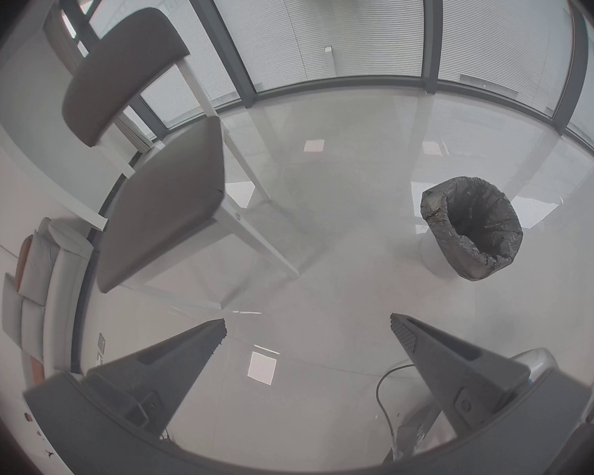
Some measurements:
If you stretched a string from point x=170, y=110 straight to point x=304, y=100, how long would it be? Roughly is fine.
The distance is about 167 cm.
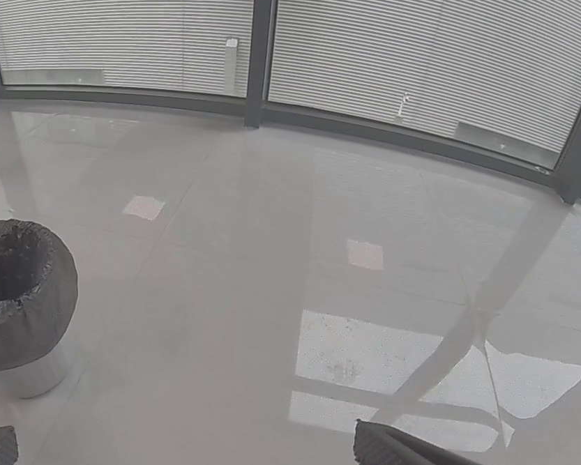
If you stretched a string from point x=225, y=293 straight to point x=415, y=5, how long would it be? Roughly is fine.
The distance is about 125 cm.
